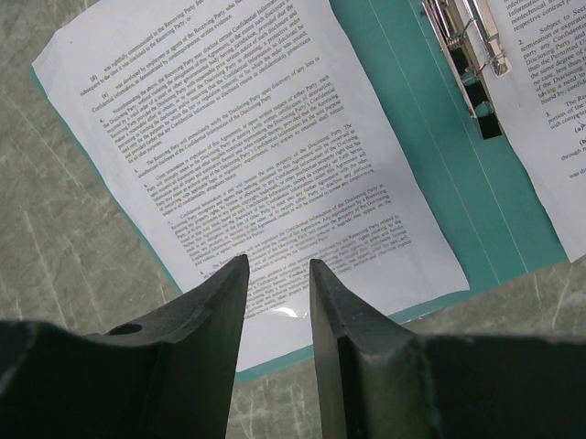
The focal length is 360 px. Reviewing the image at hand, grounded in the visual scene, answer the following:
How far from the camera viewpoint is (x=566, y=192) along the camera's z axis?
0.234m

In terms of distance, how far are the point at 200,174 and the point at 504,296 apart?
0.801ft

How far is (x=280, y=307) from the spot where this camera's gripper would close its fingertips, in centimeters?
15.2

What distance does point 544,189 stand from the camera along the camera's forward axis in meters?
0.236

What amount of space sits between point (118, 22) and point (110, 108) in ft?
0.189

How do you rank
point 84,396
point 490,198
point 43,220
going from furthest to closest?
point 43,220 > point 490,198 > point 84,396

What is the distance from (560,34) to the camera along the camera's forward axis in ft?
0.680

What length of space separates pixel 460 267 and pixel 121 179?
0.264m

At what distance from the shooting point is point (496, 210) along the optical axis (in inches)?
9.68

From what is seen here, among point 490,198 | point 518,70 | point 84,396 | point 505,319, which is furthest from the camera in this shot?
point 505,319

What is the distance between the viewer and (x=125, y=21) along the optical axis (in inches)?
9.40

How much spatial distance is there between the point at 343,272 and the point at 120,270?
0.618 feet

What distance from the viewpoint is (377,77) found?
0.758 feet

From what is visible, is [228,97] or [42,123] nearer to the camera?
[228,97]

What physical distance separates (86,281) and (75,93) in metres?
0.157

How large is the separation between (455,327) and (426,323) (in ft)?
0.074

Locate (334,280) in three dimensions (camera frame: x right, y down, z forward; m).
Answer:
(0.014, 0.018, 0.113)

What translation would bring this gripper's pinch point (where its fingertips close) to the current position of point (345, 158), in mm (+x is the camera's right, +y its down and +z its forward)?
(43, -62, 100)

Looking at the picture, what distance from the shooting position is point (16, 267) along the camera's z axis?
1.045 ft

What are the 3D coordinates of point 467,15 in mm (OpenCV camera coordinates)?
(104, -123, 210)

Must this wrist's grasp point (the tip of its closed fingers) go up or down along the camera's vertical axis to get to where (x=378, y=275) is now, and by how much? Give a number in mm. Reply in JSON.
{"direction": "down", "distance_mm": 23}

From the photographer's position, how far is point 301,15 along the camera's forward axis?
0.223m

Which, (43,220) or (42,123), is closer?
(42,123)

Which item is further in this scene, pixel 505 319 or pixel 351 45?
pixel 505 319

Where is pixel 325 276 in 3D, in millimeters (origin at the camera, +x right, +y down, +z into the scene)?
(11, 18, 120)

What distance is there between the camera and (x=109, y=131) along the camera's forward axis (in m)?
0.264

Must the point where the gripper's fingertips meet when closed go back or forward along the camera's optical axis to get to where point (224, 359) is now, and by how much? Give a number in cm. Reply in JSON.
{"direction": "back", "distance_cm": 4.1}
